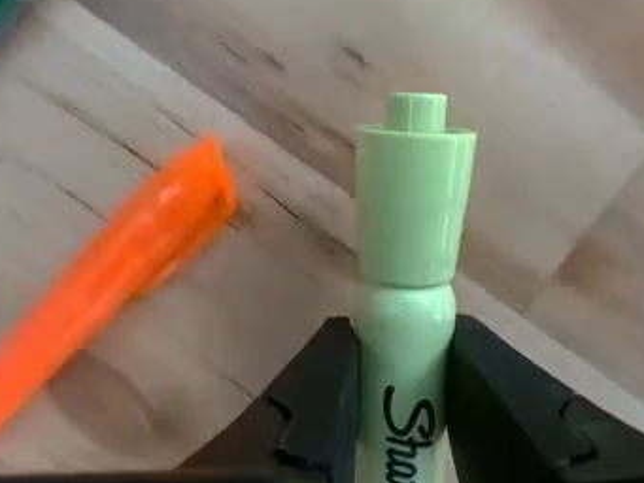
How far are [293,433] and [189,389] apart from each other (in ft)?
0.220

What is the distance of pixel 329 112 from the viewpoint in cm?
11.5

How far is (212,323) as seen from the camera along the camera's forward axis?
0.124 m

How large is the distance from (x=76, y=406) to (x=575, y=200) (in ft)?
0.360

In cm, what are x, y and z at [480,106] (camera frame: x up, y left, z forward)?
(2.5, -3.0, 11.4)

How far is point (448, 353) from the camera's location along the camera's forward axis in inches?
3.66

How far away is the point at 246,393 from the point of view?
0.419 feet

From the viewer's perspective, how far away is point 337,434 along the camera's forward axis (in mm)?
67

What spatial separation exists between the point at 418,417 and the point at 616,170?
0.063 metres

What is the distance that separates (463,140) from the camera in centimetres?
8.9

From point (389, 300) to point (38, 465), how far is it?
0.090 meters

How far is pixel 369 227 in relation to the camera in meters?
0.093

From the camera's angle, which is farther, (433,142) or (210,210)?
(210,210)

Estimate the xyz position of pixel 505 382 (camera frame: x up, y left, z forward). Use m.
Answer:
(-0.018, -0.023, 0.077)

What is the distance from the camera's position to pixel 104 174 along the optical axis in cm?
11.8

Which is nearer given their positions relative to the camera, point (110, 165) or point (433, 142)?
point (433, 142)
